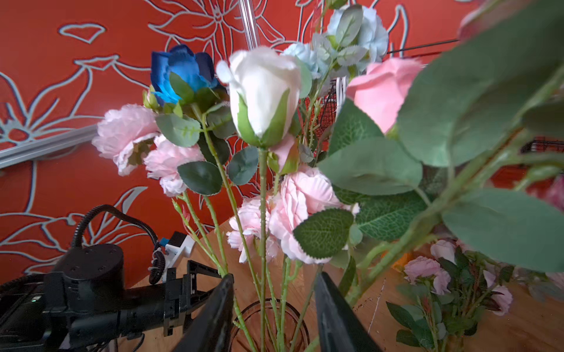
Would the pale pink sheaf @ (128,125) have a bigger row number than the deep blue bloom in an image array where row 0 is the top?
Yes

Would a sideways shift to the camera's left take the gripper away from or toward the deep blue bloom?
Toward

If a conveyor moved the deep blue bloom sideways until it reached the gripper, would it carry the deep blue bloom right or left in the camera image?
Right

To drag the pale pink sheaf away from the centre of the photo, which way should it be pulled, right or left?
Left

